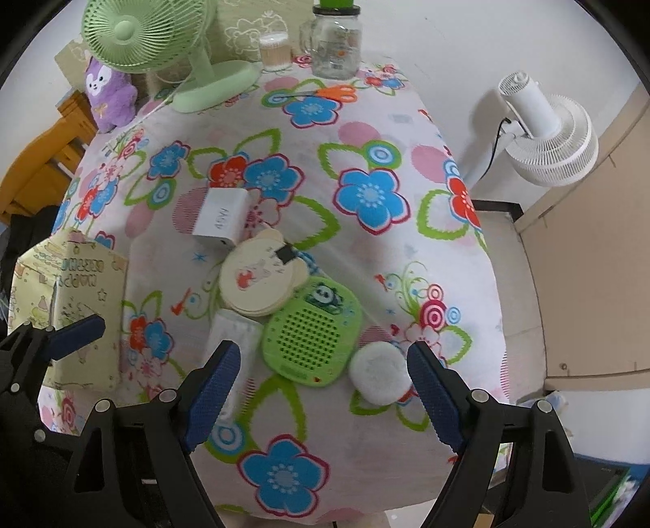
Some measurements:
<question>Judge whether the spot at [524, 191] lies more than 200 centimetres away from the camera. Answer yes or no.</question>
<answer>No</answer>
<question>Depth to the green gadget @ [312, 329], please. A rough figure will do.</question>
<answer>Roughly 20 centimetres</answer>
<question>Between the spot at [186, 263] and the spot at [374, 343], what's closest to the camera?</question>
<answer>The spot at [374, 343]</answer>
<question>With the spot at [197, 360] as zero, what's the depth of the spot at [412, 99]? A rough figure will do.</question>
<answer>Roughly 10 centimetres</answer>
<question>For this image, is the spot at [217, 435] less than 11 centimetres away from the camera? Answer yes or no.</question>
<answer>No</answer>
